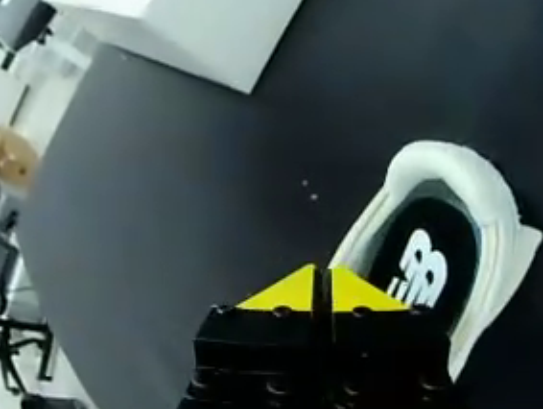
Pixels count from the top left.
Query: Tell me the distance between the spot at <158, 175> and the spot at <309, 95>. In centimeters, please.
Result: 19.0 centimeters
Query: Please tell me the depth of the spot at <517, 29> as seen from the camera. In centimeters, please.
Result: 23.9 centimeters
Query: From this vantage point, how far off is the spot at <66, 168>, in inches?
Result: 22.3 inches
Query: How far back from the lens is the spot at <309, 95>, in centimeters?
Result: 33.6 centimeters
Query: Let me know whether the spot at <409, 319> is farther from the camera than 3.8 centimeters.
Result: yes
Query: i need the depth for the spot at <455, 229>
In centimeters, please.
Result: 16.8 centimeters
